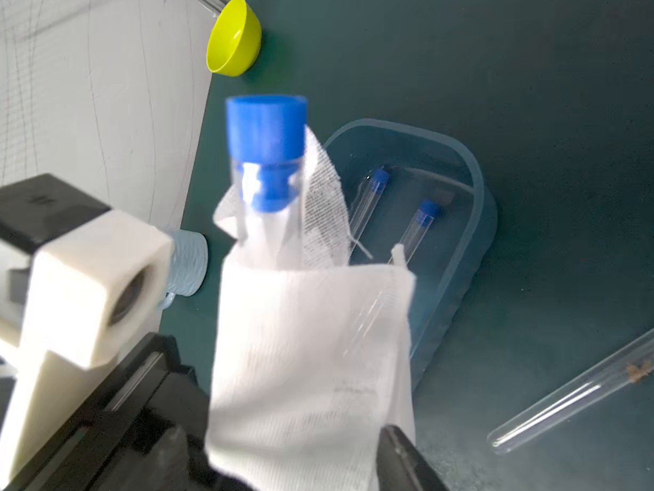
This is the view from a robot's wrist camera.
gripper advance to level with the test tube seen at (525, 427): 0.101 m
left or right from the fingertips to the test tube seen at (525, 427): right
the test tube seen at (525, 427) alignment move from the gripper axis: 0.165 m right, 0.119 m down
